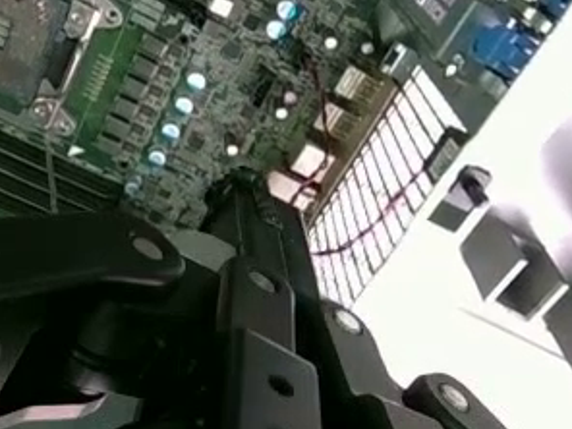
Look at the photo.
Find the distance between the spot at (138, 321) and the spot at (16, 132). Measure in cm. It comes to 27.5 centimetres.
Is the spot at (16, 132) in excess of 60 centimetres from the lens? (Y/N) N
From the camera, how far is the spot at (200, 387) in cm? 10.1 centimetres.
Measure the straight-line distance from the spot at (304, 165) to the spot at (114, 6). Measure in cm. Roughly 10.6 centimetres.
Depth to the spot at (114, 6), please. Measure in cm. That's 33.1 centimetres.
